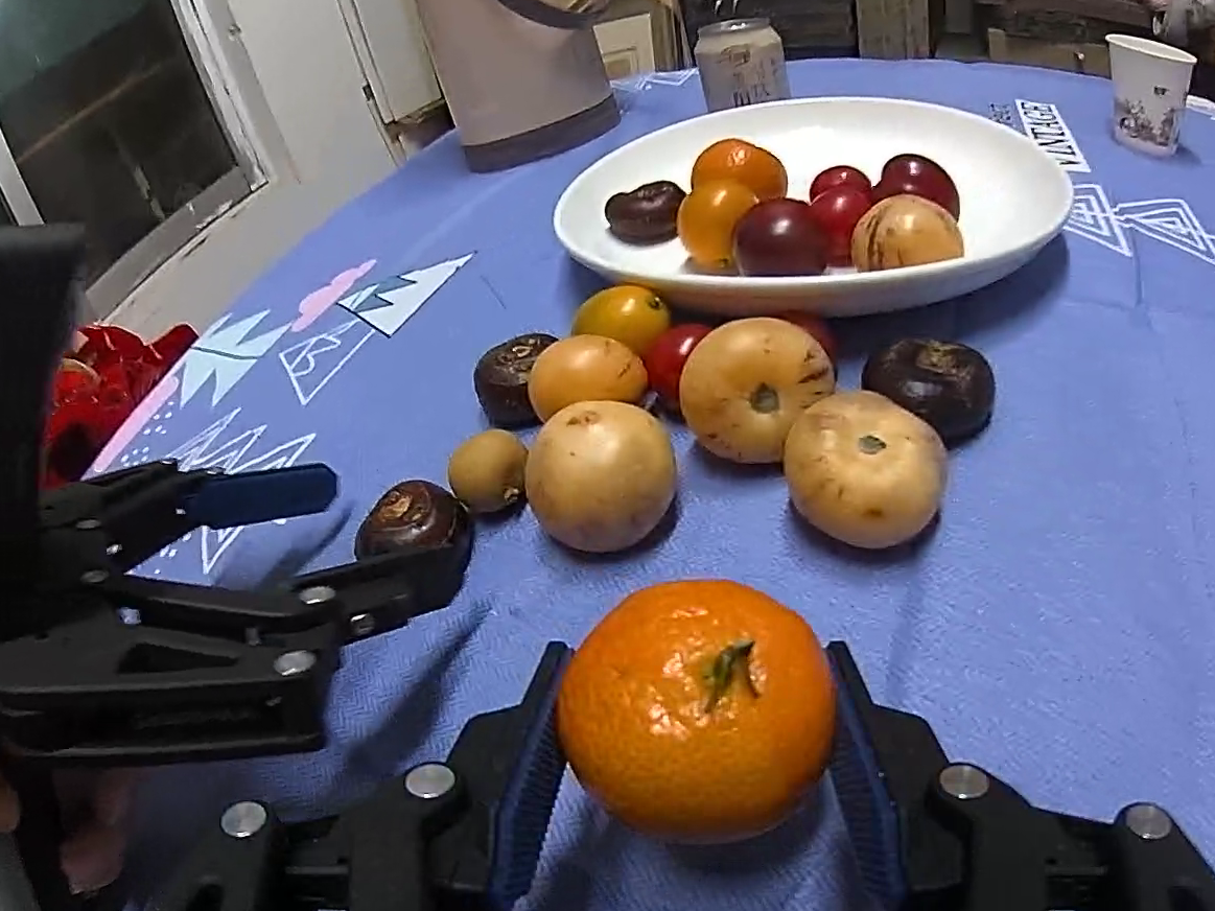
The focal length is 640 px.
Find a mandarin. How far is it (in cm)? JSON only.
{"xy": [697, 709], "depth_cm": 9.2}
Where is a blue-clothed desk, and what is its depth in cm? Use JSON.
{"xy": [1175, 545], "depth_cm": 14.9}
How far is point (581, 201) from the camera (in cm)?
31.2
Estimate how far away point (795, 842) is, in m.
0.125
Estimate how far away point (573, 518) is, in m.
0.174
